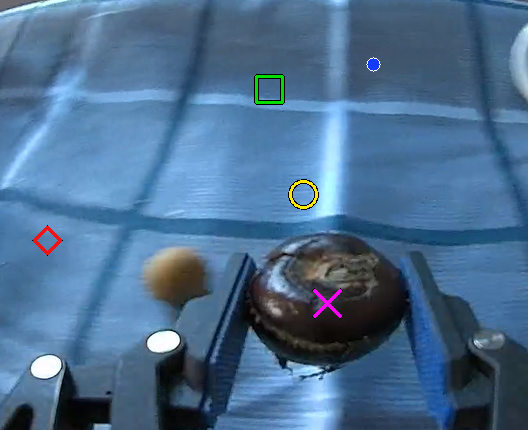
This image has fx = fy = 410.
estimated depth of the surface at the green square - 269 mm
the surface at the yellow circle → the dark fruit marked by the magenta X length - 114 mm
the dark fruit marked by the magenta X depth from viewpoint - 97 mm
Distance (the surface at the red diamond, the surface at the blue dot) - 235 mm
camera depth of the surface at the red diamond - 202 mm
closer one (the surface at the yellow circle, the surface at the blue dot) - the surface at the yellow circle
